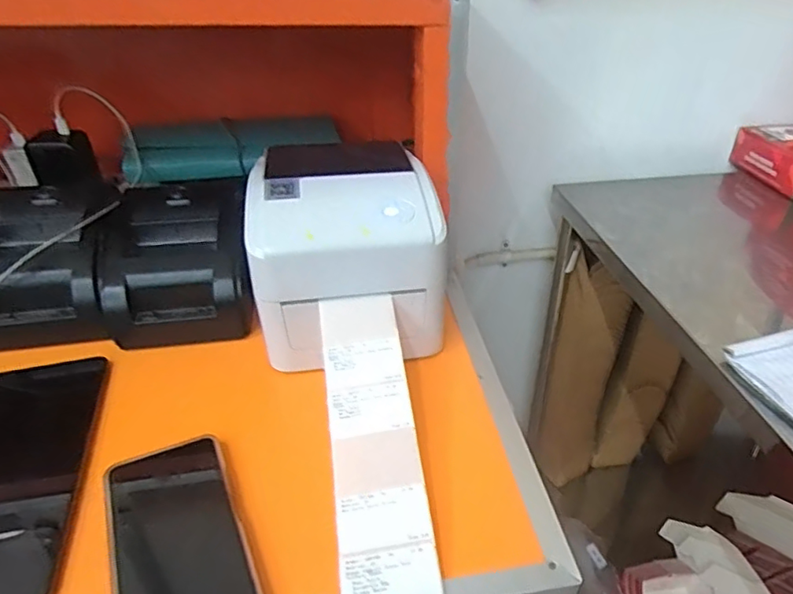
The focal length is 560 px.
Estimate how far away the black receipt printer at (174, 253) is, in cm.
57.8
